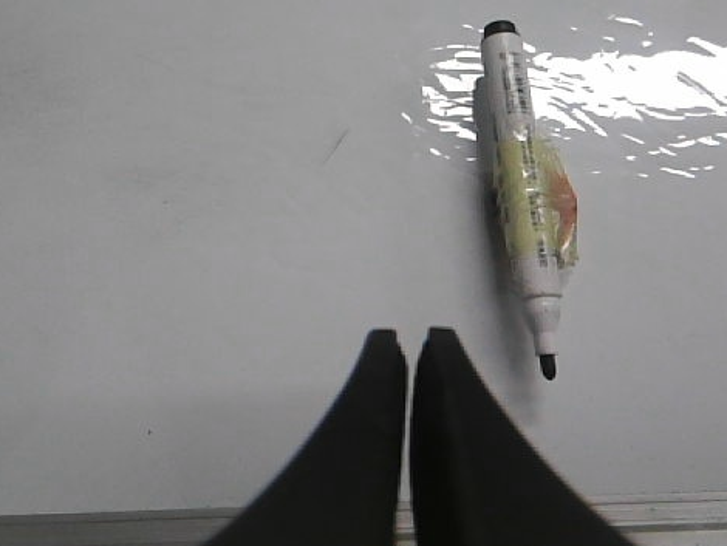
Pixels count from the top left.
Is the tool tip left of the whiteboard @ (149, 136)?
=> No
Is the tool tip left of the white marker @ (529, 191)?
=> Yes
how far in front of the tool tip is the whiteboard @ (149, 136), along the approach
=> 7.2 inches along the approach axis.
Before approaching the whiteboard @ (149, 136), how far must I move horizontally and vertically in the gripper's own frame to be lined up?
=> It's 3.8 inches left and 0.8 inches down in the gripper's frame.
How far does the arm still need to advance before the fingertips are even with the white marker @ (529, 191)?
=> Roughly 5.6 inches.
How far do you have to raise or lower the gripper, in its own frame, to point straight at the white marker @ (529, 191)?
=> The gripper should go 1.1 inches down.
